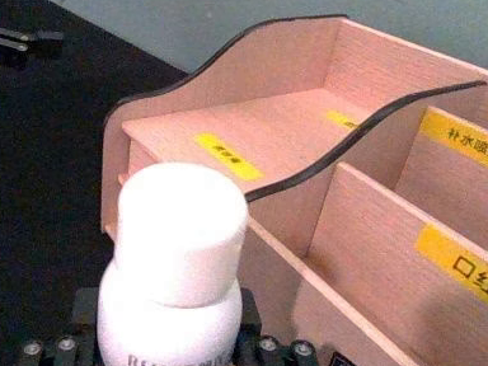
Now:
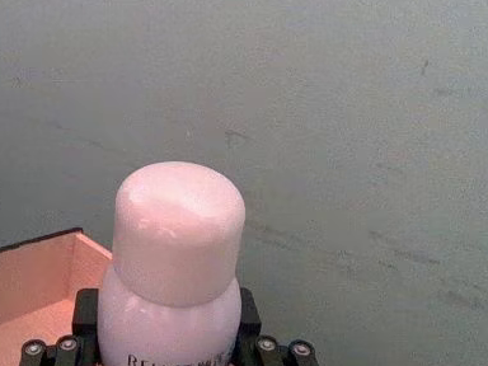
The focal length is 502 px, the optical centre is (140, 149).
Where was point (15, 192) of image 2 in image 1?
[248, 9]
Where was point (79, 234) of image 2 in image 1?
[344, 19]
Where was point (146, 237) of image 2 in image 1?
moved
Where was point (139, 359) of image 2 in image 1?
moved
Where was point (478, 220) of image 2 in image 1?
out of view
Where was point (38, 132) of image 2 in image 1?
out of view
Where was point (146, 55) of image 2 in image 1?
out of view
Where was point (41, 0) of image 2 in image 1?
out of view
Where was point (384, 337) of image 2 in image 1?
out of view
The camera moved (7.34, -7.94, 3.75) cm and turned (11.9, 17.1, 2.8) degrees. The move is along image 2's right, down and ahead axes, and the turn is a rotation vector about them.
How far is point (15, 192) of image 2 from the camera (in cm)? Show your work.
In image 1: (248, 9)
Lens distortion: small
Without the rotation = (248, 9) rotated by (-11.9, -17.1, -2.8) degrees = (91, 118)
Shift in x = 91 - 15 = 76 px
Pixels from centre = 91 - 140 = -49 px
Depth = (focal length · move right - pixels from centre · move ahead) / shift = (502 · 7.34 - (-49) · 3.75) / 76 = (3684.68 - (-183.75)) / 76 = 3868.43 / 76 = 50.9 cm
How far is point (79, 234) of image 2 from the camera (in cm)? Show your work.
In image 1: (344, 19)
Lens distortion: small
Without the rotation = (344, 19) rotated by (-11.9, -17.1, -2.8) degrees = (177, 126)
Shift in y = 126 - 234 = -108 px
Pixels from centre = 126 - 149 = -23 px
Depth = (focal length · move down - pixels from centre · move ahead) / shift = (502 · (-7.94) - (-23) · 3.75) / (-108) = (-3985.88 - (-86.25)) / (-108) = -3899.63 / (-108) = 36.1 cm
